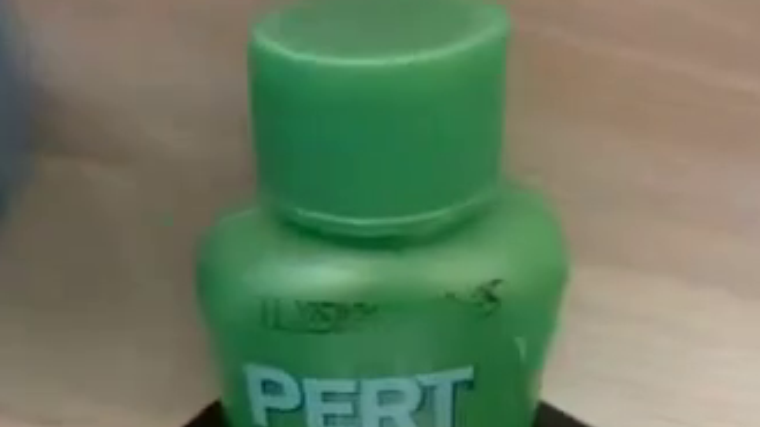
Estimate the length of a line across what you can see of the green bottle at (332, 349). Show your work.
Physical span: about 3.5 cm
Opposite edges: (213, 349), (546, 349)
Apparent span = 546 - 213 = 333 px
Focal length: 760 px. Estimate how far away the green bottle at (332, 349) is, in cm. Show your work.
Depth = focal length * physical span / apparent span = 760 * 3.5 / 333 = 8.0 cm
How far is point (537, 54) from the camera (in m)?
0.082
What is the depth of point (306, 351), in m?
0.074
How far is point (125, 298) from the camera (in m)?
0.105
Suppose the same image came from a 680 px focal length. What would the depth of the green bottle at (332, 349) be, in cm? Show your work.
Depth = focal length * physical span / apparent span = 680 * 3.5 / 333 = 7.1 cm
